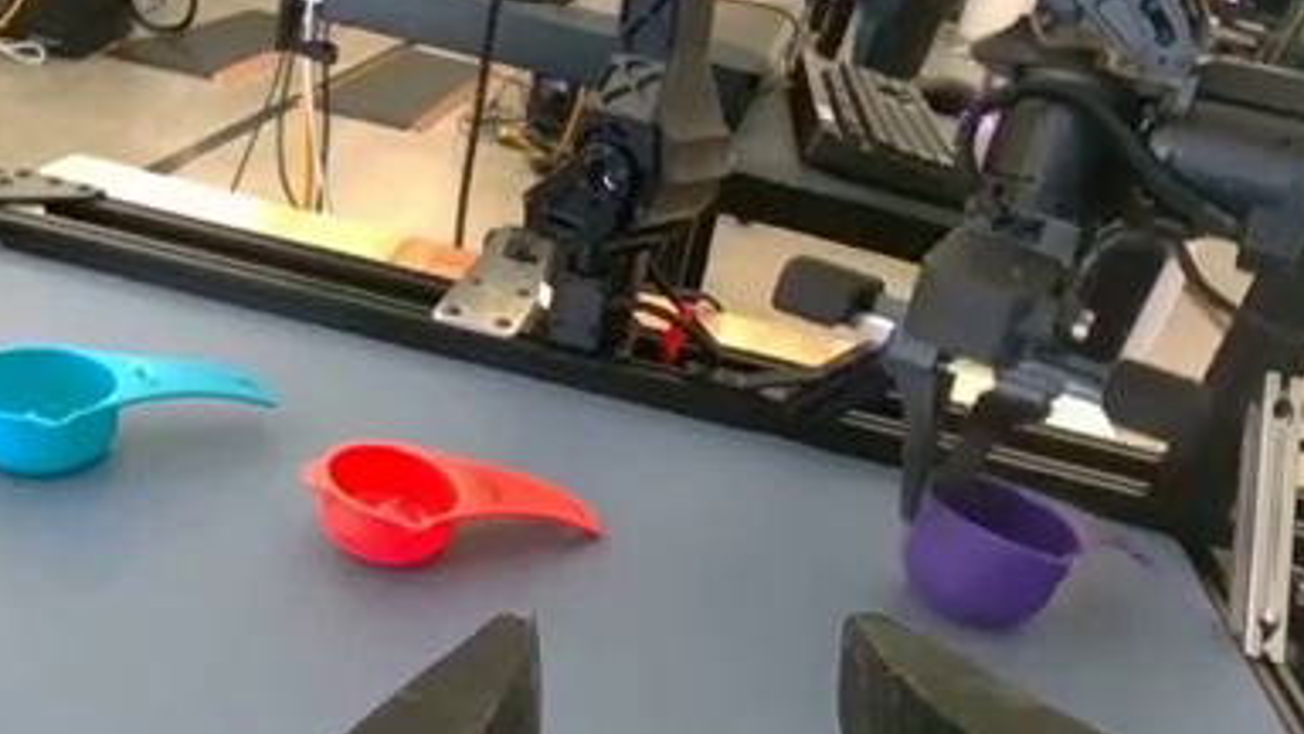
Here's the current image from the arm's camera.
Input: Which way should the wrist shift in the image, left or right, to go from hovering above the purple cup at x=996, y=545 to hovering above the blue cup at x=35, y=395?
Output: Left.
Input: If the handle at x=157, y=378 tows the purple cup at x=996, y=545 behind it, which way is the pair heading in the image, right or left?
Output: Left.
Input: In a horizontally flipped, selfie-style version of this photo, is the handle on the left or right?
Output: Right.
